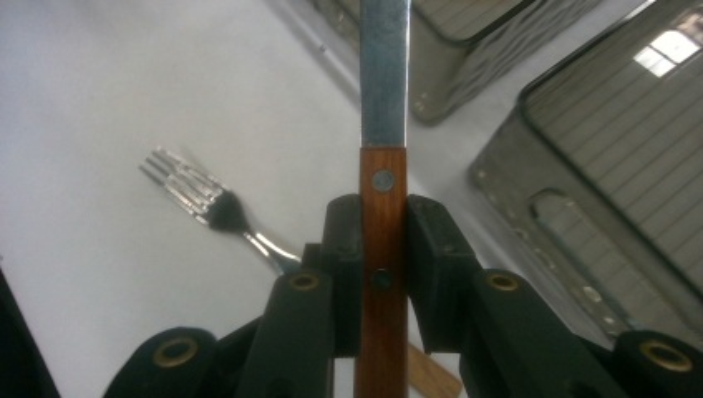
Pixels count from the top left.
the spot at column 33, row 337 observed depth (mm):
192
the spot at column 80, row 198 vs the spot at column 504, row 138 nearer:
spot at column 504, row 138
range to the spot at column 80, row 329 (mm):
192
the spot at column 428, row 35 camera distance (mm):
146
the spot at column 126, row 201 depth value (mm):
209
d(the spot at column 80, row 198, the spot at column 504, row 138) (mm):
234
distance from camera to the spot at column 416, row 342 (mm):
183
